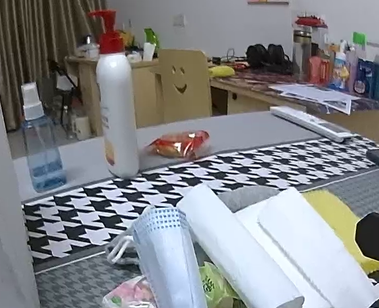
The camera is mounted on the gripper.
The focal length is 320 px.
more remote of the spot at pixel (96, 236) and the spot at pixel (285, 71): spot at pixel (285, 71)
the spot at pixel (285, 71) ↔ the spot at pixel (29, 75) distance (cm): 301
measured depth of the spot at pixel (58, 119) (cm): 320
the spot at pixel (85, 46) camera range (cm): 292
